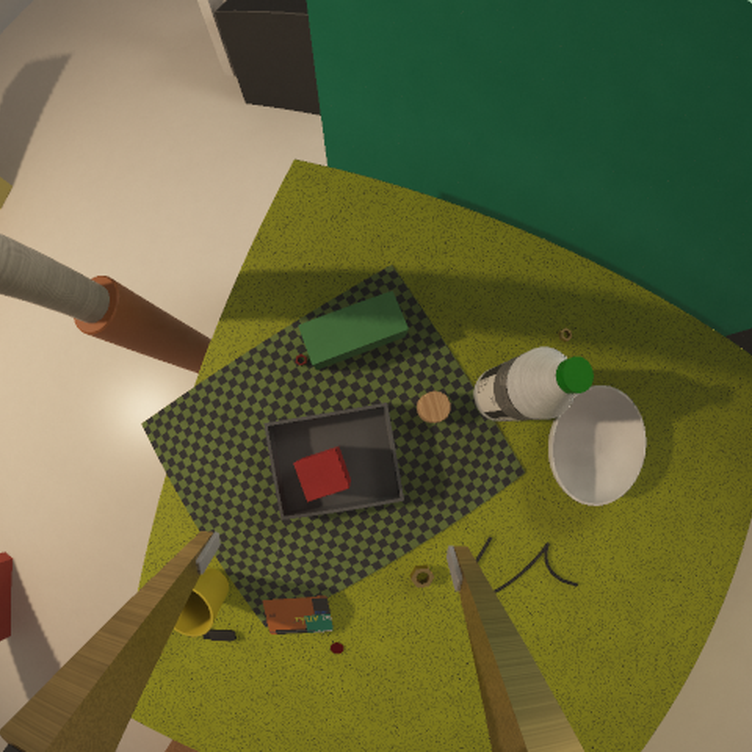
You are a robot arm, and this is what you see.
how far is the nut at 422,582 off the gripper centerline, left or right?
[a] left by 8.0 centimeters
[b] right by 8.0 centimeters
[b]
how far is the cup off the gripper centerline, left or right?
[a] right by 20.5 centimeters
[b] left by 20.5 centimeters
[b]
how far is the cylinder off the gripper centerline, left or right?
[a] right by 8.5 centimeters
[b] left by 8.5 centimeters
[a]
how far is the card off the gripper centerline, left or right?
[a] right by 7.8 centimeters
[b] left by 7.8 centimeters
[b]
